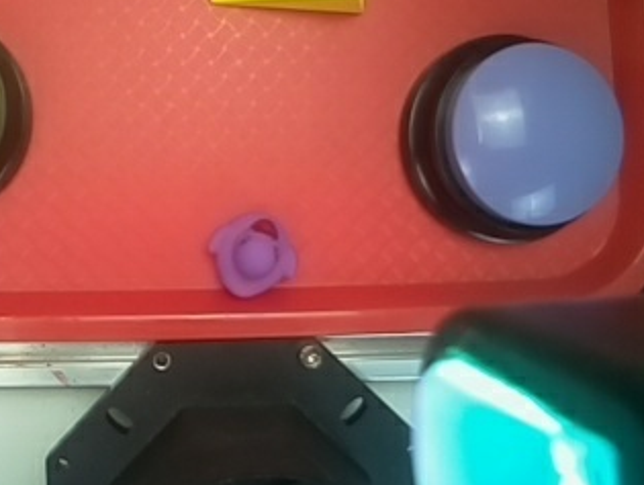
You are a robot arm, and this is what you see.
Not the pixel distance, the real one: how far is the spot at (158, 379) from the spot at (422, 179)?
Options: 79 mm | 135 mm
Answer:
135 mm
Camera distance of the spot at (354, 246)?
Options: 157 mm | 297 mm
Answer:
297 mm
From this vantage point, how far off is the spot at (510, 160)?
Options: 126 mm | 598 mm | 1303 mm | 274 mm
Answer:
274 mm
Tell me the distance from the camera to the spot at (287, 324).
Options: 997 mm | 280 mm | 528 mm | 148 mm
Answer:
280 mm
